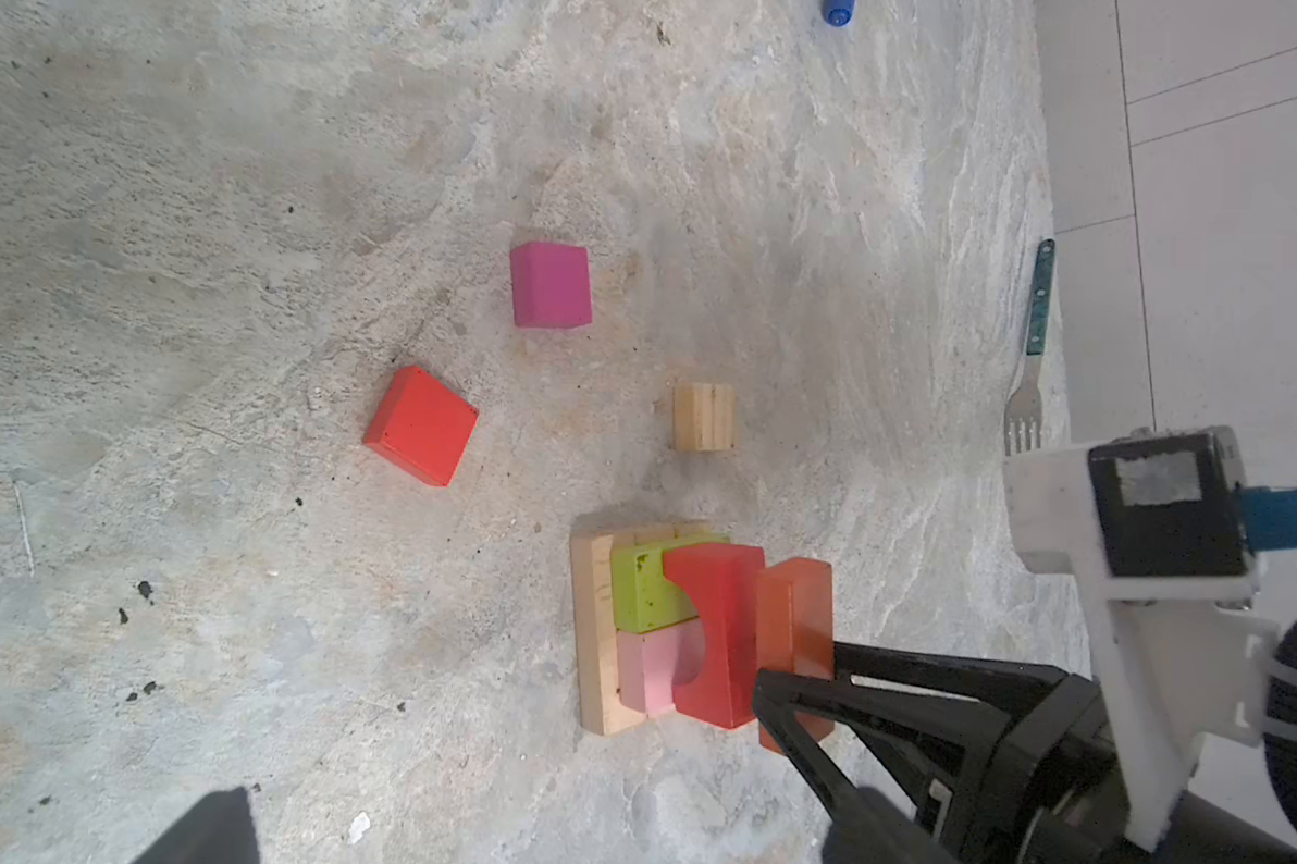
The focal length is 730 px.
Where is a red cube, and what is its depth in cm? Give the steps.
Location: (422, 422)
Edges: (380, 403), (464, 446)
Span in the image = sqrt((464 - 380)^2 + (446 - 403)^2) = 94 px
Actual span ≈ 3.3 cm
Depth = focal length * actual span / span in the image = 730 * 3.3 / 94 = 25.6 cm
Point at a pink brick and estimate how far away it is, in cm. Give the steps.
Location: (553, 286)
Edges: (547, 243), (554, 326)
Span in the image = sqrt((554 - 547)^2 + (326 - 243)^2) = 83 px
Actual span ≈ 3.2 cm
Depth = focal length * actual span / span in the image = 730 * 3.2 / 83 = 28.1 cm
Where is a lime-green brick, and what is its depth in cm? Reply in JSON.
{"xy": [655, 603], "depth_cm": 29.4}
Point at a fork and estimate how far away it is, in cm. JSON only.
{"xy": [1025, 408], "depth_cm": 58.2}
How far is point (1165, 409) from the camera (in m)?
0.659
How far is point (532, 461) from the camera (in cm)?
30.0
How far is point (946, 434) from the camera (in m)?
0.521
